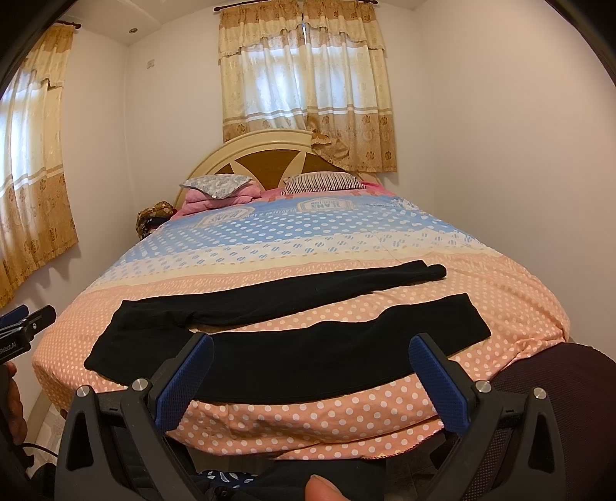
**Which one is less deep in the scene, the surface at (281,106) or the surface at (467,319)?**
the surface at (467,319)

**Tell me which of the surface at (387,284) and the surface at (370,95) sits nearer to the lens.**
the surface at (387,284)

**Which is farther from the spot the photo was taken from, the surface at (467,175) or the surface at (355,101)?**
the surface at (355,101)

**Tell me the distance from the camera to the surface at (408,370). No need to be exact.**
1 foot

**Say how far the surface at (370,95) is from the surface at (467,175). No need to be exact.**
3 feet

